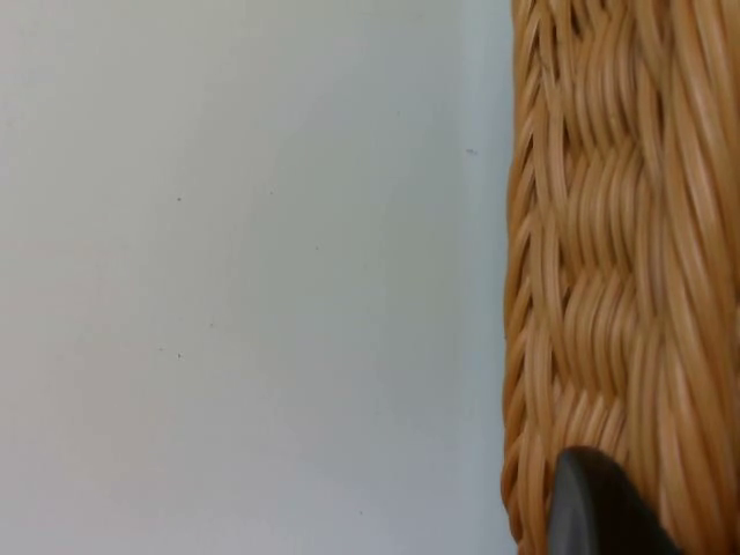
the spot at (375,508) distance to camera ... 12.2 inches.
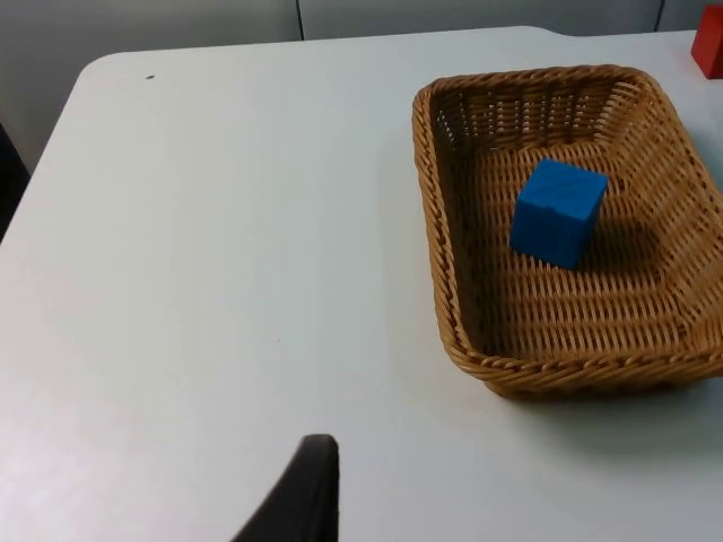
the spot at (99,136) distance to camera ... 27.0 inches.
